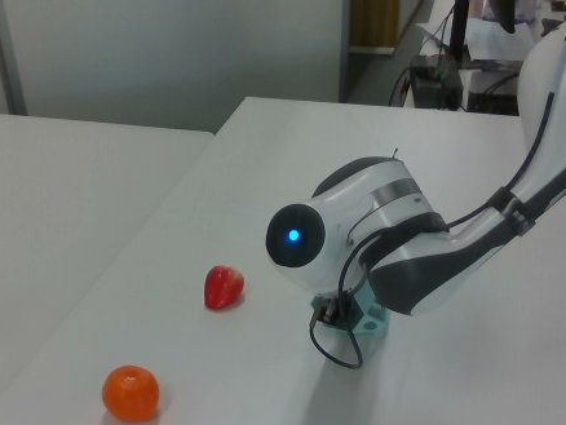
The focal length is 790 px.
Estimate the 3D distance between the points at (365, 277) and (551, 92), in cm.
32.7
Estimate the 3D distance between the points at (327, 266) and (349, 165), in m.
0.118
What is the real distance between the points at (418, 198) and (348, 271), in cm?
12.6
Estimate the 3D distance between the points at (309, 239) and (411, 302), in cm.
12.5
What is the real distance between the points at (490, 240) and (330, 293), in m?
0.211
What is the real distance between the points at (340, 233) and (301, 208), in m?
0.049
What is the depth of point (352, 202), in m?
0.829
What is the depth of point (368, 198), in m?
0.830
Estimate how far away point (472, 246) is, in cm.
79.9
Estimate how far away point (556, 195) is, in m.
0.781
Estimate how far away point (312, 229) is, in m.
0.818
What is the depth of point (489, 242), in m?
0.794
